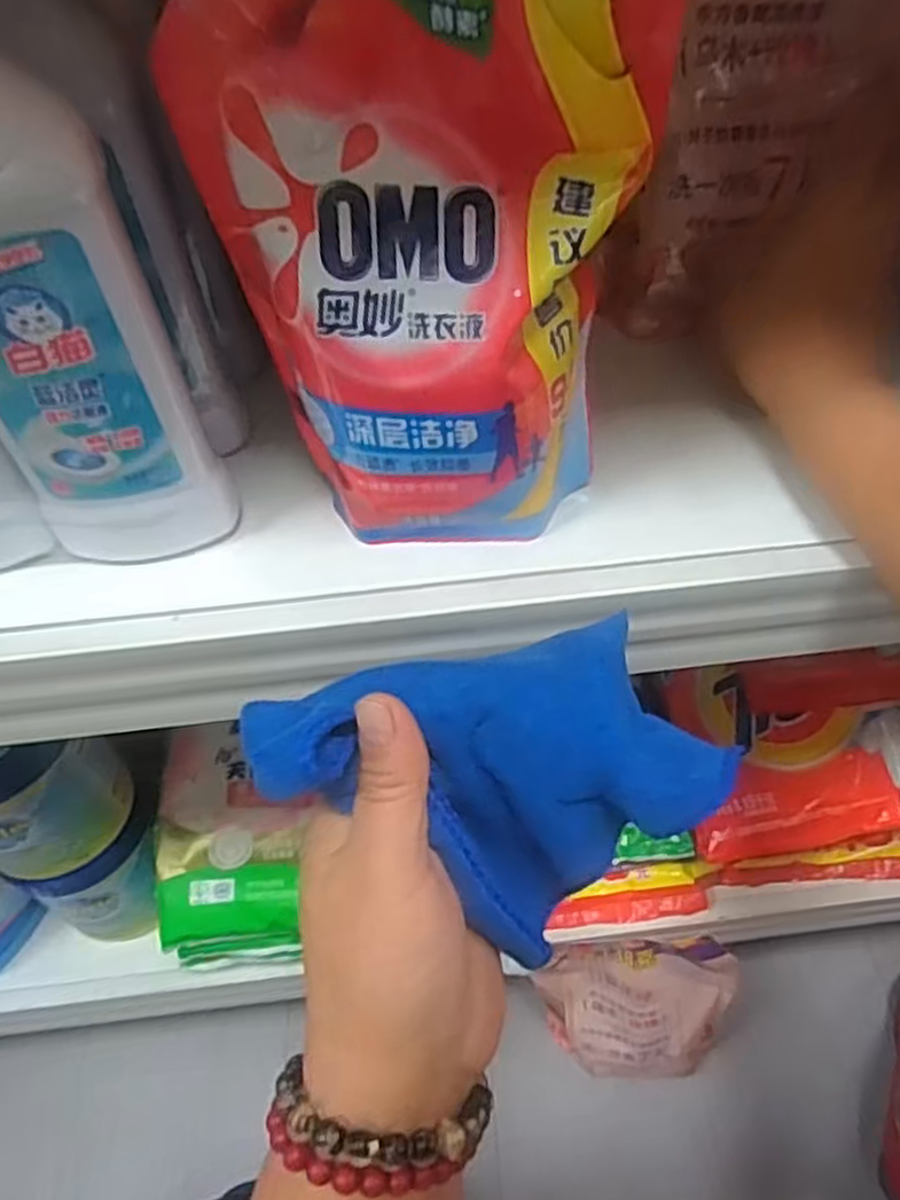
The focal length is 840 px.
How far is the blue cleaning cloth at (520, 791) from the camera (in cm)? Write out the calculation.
Endpoints: (296, 699), (537, 969)
True size ≈ 12.8 cm
Size in the image = √((537 - 296)² + (969 - 699)²) = 362 px
Distance from the camera = focal length · true size / size in the image = 840 · 12.8 / 362 = 29.7 cm
